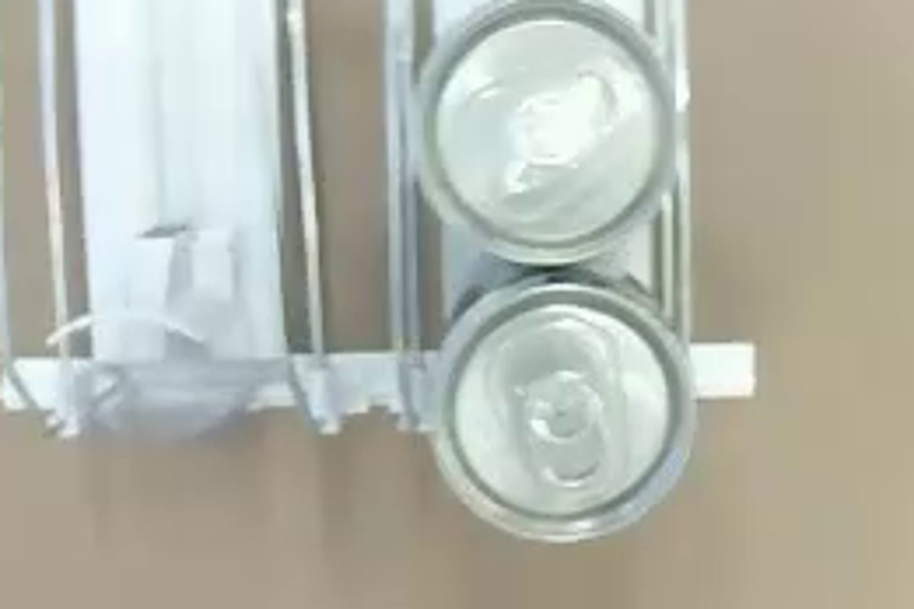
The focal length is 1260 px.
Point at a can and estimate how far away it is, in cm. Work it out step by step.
Pixel: (544, 96)
Edge pixels: (419, 123), (675, 138)
Span in the image = √((675 − 419)² + (138 − 123)²) = 256 px
Real span ≈ 5.1 cm
Depth = focal length × real span / span in the image = 1260 × 5.1 / 256 = 25.1 cm
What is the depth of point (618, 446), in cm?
25.4
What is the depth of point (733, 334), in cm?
39.2
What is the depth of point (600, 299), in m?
0.251
